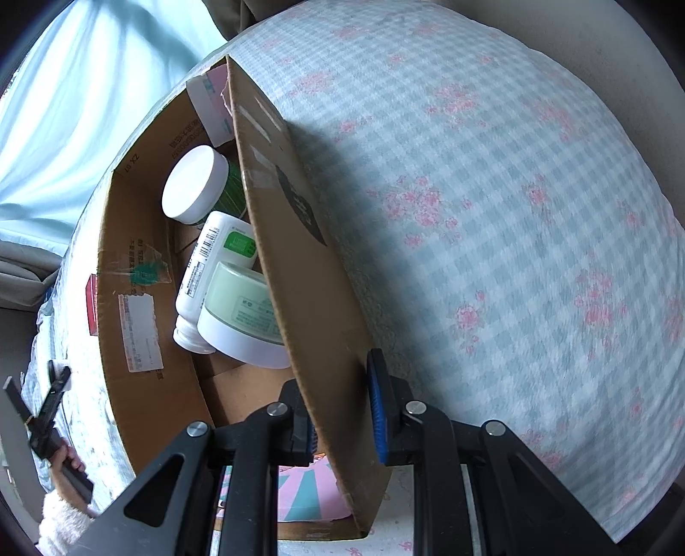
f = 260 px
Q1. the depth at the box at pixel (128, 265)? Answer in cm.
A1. 18.7 cm.

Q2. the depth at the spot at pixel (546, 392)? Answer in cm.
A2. 13.0 cm.

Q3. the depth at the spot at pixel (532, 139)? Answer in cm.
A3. 15.1 cm.

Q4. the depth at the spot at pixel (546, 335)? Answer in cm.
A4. 13.7 cm.

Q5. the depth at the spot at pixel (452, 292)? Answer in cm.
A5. 16.5 cm.

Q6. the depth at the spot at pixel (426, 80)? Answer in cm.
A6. 18.7 cm.

